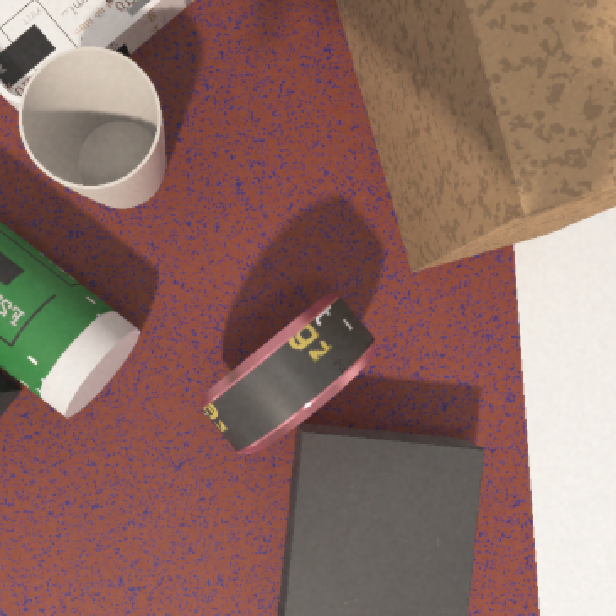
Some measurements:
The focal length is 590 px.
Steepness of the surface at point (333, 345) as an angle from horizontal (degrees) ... 31
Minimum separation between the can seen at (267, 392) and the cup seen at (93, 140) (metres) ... 0.095
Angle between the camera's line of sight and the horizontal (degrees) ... 83
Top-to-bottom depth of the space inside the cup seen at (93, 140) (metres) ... 0.061
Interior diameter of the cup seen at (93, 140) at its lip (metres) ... 0.060
